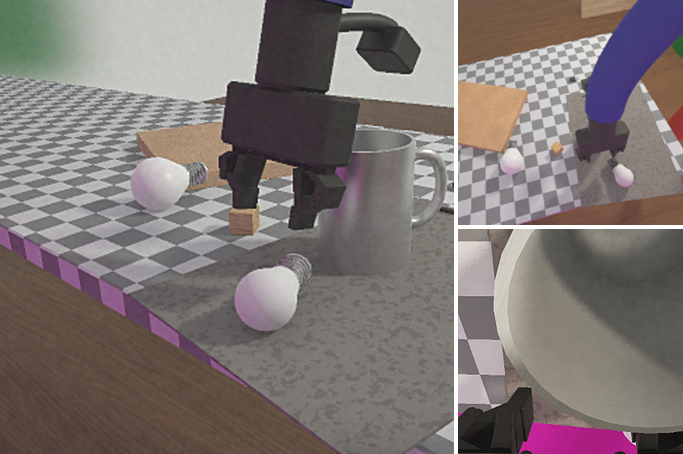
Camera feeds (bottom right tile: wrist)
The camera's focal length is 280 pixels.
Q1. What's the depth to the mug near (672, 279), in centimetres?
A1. Approx. 14.4 centimeters

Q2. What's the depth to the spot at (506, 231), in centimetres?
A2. Approx. 15.5 centimeters

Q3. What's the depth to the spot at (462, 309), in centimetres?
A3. Approx. 19.5 centimeters

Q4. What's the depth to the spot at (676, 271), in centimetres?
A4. Approx. 14.6 centimeters

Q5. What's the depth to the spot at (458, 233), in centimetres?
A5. Approx. 16.2 centimeters

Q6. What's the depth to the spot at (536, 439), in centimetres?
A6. Approx. 61.2 centimeters

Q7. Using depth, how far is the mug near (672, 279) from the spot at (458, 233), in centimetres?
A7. Approx. 12.3 centimeters

